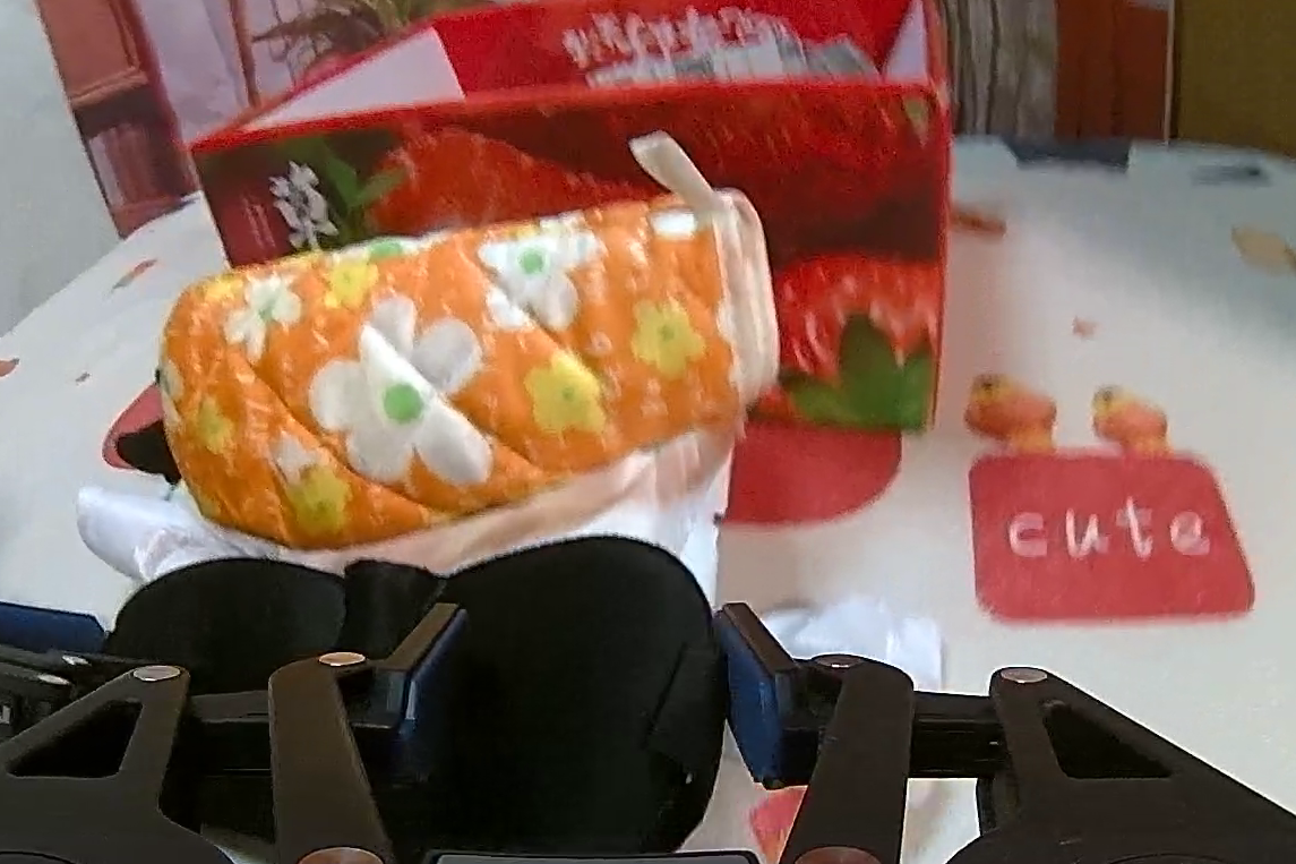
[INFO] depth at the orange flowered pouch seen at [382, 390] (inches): 9.2
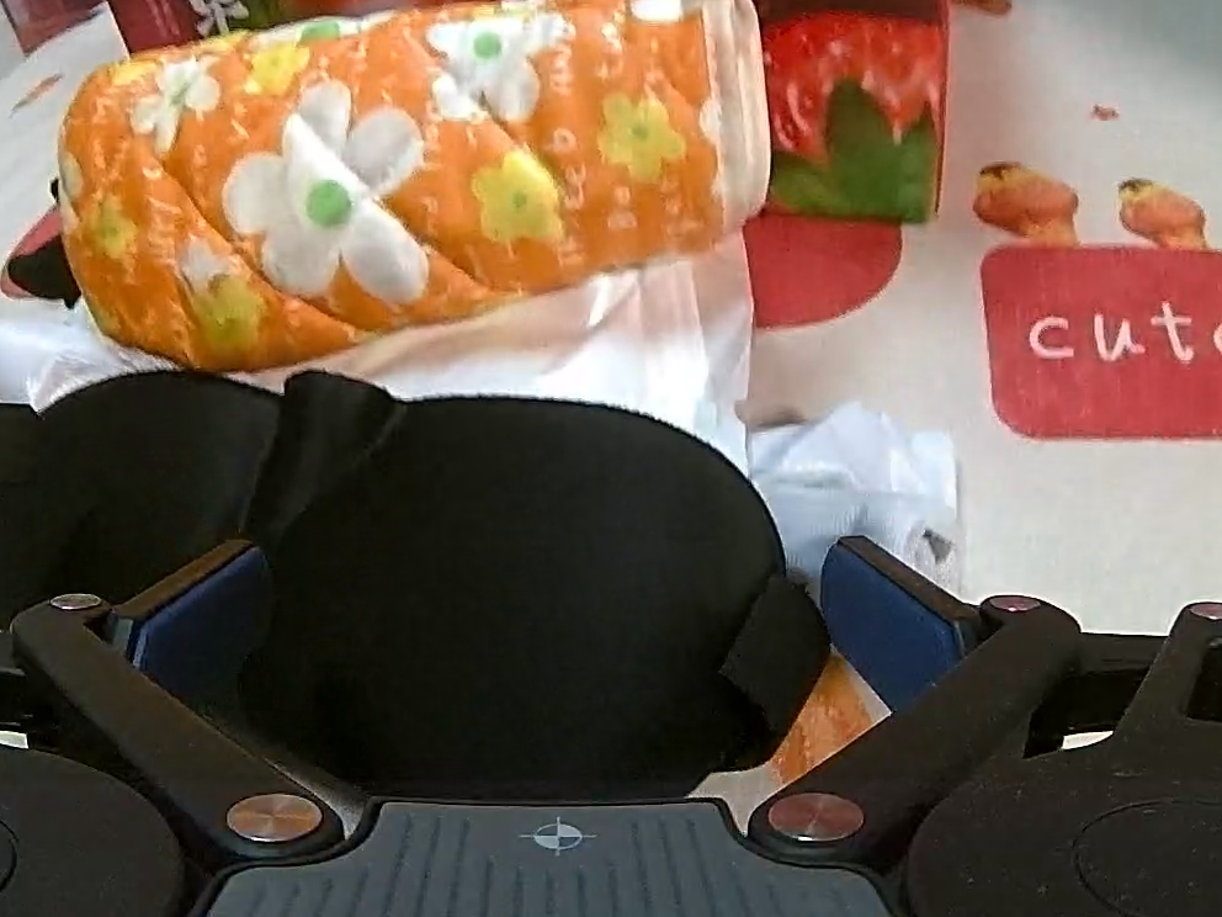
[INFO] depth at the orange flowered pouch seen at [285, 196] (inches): 8.5
